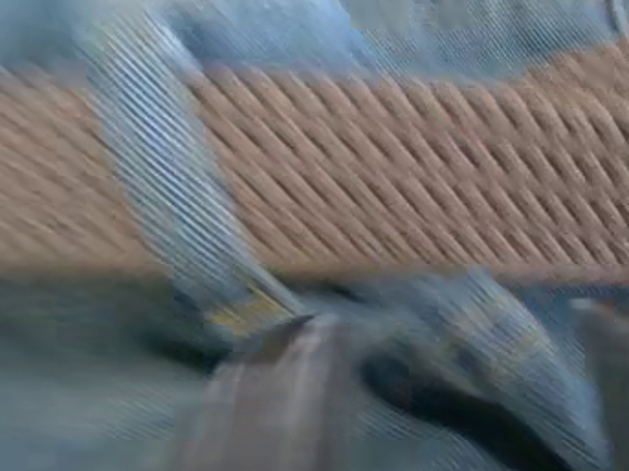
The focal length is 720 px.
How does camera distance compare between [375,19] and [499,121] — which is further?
[375,19]

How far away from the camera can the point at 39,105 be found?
0.423 ft

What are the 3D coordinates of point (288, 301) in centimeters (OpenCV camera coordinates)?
(-0.4, 1.1, 11.8)

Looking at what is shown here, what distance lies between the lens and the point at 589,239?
111 millimetres

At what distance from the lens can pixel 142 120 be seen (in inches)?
4.89

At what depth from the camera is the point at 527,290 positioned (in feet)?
0.369

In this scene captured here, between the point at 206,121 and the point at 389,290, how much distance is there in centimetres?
4.1

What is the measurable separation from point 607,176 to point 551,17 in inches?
1.87

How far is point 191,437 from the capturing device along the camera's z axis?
6.8cm

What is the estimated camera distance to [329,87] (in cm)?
12.0

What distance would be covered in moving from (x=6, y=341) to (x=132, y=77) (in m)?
0.054

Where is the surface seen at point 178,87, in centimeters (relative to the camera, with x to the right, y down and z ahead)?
(-2.2, -2.4, 12.4)

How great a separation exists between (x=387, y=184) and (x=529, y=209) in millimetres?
23

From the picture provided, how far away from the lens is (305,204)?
11.9 cm

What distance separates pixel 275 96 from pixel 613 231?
0.194 feet

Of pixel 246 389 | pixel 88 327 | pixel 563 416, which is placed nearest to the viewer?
pixel 246 389

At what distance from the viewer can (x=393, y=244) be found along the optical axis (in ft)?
0.384

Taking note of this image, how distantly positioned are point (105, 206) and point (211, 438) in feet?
0.220

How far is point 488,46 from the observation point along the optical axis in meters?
0.143

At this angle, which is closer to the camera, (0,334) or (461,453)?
(461,453)

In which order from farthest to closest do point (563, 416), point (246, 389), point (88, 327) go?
point (88, 327)
point (563, 416)
point (246, 389)

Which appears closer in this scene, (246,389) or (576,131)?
(246,389)

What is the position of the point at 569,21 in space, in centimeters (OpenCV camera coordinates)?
(5.1, -4.3, 14.3)
